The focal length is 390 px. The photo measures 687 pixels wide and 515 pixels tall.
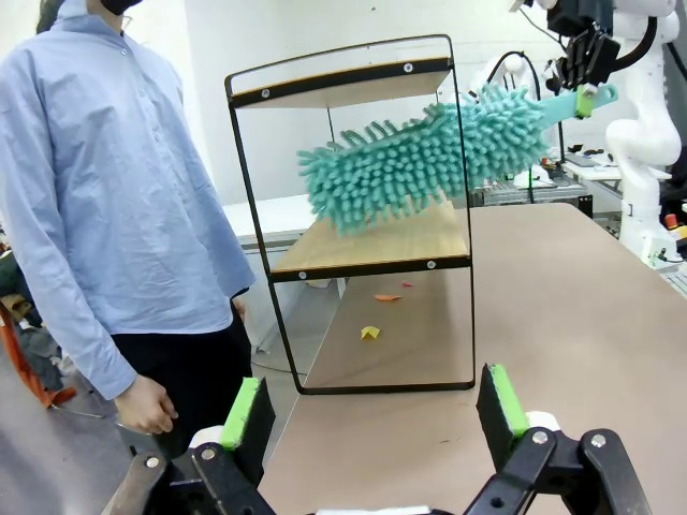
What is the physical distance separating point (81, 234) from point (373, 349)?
1.471ft

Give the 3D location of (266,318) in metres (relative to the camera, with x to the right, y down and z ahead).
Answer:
(-0.487, 0.235, 2.167)

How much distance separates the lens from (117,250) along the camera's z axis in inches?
19.54

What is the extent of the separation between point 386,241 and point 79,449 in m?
1.848

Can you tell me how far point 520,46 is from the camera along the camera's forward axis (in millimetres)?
2834

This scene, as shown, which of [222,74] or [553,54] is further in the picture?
[553,54]

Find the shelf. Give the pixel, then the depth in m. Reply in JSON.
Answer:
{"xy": [376, 249], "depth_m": 0.398}

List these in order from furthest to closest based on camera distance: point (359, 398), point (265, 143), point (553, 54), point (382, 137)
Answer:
point (553, 54), point (265, 143), point (359, 398), point (382, 137)

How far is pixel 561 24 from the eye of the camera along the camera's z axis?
13.57 inches

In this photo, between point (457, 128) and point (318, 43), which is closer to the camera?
point (457, 128)

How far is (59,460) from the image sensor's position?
1300mm

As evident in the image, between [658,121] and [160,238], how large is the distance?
1076 millimetres

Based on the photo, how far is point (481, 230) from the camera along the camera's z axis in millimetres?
896

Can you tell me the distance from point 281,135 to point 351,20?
4.279 feet

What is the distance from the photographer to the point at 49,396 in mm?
1609

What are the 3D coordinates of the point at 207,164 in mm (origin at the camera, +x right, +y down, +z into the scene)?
(-739, -576, 1836)

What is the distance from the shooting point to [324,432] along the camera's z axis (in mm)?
382

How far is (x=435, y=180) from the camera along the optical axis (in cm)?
37.1
